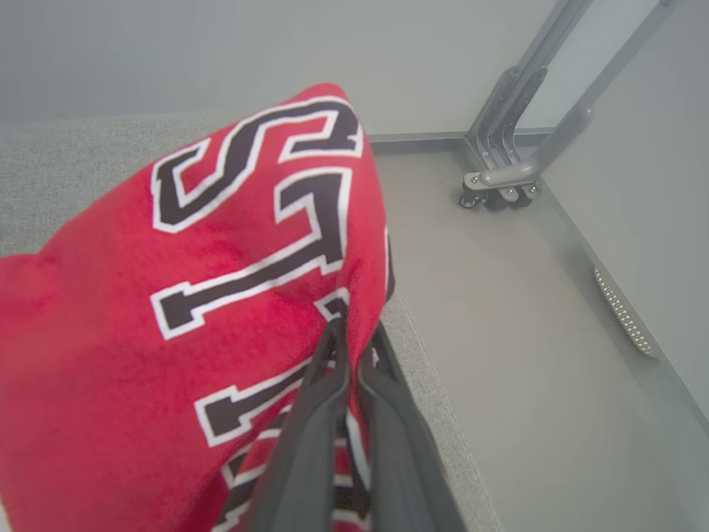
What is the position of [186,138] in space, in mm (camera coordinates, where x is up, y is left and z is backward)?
(88, 116, -255)

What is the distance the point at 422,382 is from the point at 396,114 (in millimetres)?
651

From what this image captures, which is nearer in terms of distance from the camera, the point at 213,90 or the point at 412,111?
the point at 213,90

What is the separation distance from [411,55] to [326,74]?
15.1 cm

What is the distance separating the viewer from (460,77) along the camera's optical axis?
0.711 m

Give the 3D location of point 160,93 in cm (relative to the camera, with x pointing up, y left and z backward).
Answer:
(25.5, 28.7, -54.7)

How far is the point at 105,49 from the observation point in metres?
0.477

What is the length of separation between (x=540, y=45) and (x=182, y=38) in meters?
0.603

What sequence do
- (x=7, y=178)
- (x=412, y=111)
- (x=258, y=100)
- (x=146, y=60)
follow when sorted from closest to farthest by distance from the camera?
(x=7, y=178)
(x=146, y=60)
(x=258, y=100)
(x=412, y=111)

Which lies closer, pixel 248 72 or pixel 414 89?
pixel 248 72

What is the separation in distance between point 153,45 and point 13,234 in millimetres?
420

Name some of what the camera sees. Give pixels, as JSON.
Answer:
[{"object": "garment", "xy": [156, 295]}]

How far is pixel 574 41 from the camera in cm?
68.3

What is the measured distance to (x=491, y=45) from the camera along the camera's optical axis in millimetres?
670

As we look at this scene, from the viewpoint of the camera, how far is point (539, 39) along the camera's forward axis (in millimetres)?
681

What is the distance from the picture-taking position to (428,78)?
689 millimetres

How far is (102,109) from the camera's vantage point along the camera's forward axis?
53.2 cm

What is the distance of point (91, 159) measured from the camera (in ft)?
0.742
